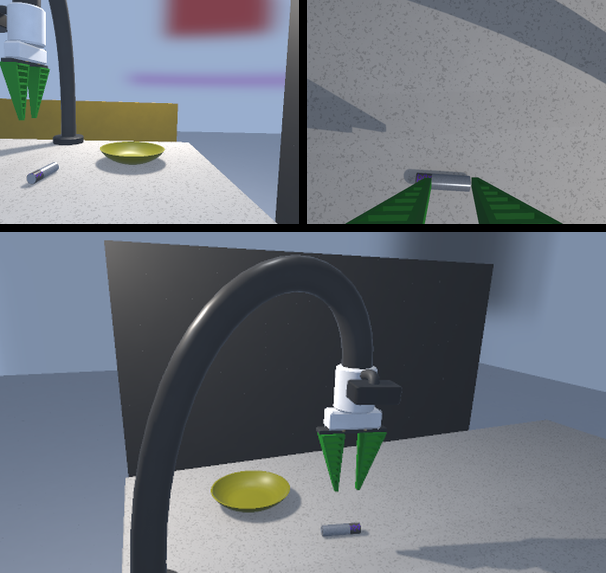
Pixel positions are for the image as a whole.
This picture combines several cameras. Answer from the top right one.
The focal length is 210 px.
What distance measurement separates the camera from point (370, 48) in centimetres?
24.9

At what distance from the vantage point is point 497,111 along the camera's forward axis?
25.9 cm

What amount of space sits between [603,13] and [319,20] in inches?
13.77

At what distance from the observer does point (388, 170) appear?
0.254m

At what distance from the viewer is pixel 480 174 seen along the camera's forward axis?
260 mm

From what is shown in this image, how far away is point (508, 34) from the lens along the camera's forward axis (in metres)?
0.258

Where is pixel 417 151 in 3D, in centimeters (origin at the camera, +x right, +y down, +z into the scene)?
(-4.8, 4.9, 25.5)

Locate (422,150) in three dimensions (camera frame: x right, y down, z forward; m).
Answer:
(-0.042, 0.048, 0.255)

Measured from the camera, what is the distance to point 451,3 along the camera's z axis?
0.253m

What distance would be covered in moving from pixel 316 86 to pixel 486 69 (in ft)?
0.681

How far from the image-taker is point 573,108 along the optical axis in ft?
0.867

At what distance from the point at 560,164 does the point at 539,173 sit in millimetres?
30

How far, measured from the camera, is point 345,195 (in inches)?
9.91

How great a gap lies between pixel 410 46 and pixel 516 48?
131 mm
